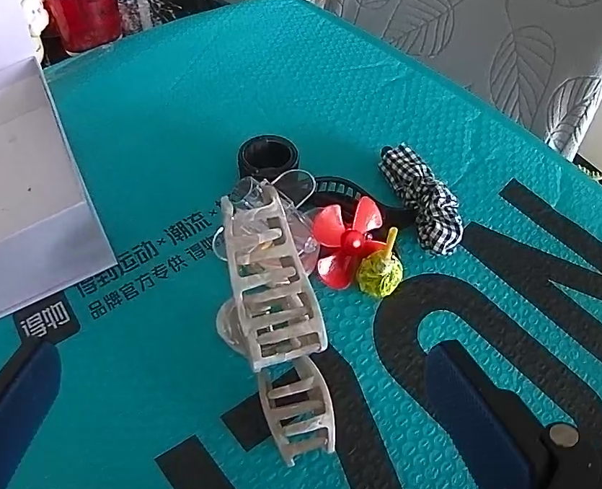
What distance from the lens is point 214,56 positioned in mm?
400

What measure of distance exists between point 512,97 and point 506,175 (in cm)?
21.2

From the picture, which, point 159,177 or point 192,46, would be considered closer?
point 159,177

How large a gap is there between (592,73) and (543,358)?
1.148 ft

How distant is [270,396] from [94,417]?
9.5 centimetres

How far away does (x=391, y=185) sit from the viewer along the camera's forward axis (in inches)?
11.90

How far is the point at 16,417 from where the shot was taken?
0.248ft

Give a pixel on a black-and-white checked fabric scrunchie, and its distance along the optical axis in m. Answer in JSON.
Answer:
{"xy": [420, 200], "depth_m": 0.275}

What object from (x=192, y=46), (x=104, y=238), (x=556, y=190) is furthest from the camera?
(x=192, y=46)

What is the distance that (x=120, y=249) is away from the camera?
26.6cm

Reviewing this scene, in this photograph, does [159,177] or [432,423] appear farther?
[159,177]

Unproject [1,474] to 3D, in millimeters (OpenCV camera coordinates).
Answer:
(-58, 49, 65)

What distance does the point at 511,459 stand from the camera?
0.069 meters

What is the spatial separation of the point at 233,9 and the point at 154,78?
0.140m

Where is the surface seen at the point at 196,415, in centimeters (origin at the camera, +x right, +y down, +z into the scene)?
(-5.0, 8.7, 20.6)

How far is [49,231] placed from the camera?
211mm

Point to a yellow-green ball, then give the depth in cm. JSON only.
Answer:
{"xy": [380, 275], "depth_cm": 23.6}

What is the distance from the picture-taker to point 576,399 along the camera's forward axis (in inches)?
8.26

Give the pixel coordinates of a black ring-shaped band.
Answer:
[267, 156]

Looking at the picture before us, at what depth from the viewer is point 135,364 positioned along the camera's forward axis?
0.220 meters
